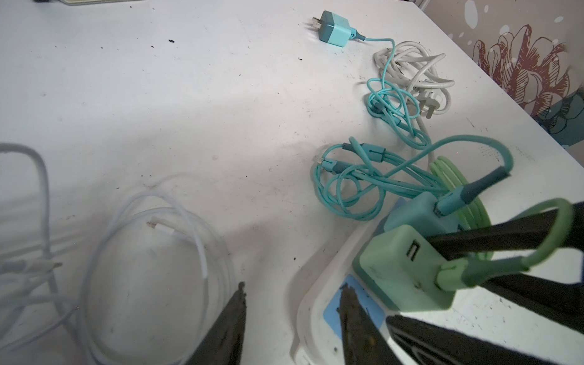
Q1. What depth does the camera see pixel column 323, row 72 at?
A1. 30.1cm

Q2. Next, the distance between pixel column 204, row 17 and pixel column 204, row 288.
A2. 31.0cm

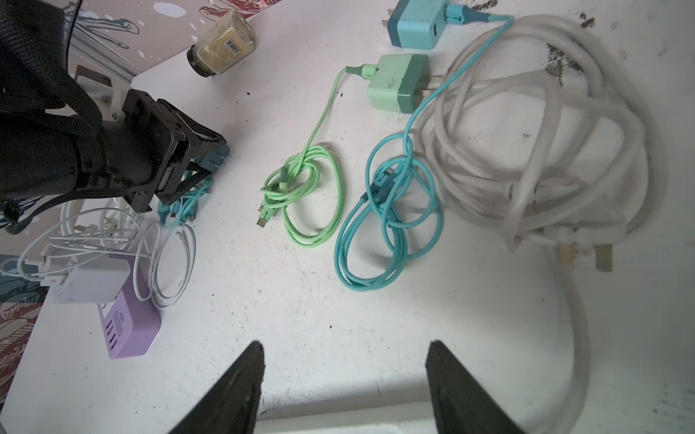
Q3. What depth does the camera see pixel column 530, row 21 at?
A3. 18.5cm

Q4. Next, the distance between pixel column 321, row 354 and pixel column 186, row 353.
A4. 17.6cm

